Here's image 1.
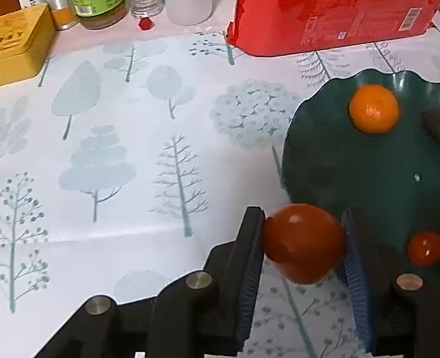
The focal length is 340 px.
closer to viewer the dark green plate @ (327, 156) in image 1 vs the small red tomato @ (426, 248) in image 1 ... the small red tomato
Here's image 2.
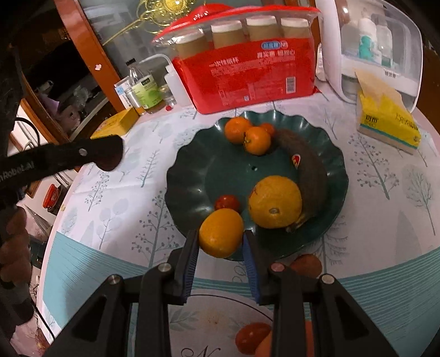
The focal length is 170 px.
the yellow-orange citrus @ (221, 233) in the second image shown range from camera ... 10.1 centimeters
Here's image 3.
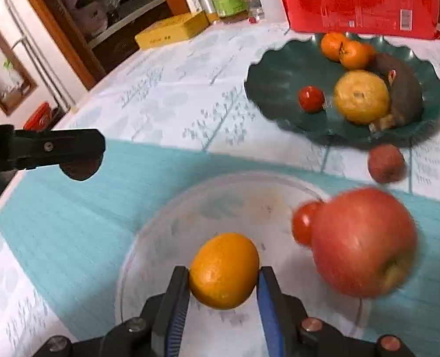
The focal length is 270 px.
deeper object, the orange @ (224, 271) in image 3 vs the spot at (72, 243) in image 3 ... the spot at (72, 243) in image 3
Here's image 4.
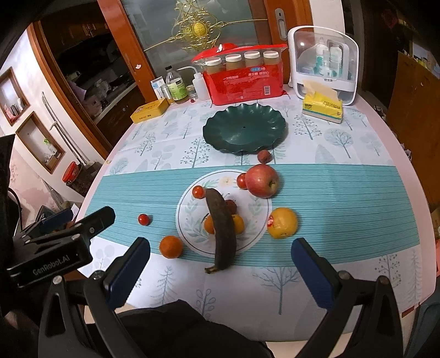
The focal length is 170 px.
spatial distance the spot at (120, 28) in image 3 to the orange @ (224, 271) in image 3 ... 163.1 centimeters
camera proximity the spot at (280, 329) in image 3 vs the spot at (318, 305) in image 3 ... the spot at (280, 329) in image 3
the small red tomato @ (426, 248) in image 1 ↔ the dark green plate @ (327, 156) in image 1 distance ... 11.1 centimeters
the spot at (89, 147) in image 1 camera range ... 30.0 centimeters
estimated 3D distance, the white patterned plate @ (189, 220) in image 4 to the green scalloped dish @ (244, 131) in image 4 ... 28.7 centimeters
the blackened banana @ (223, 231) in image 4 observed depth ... 25.9 centimeters
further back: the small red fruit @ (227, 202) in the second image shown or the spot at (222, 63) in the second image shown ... the spot at (222, 63) in the second image shown
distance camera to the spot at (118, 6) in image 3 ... 132.7 centimeters
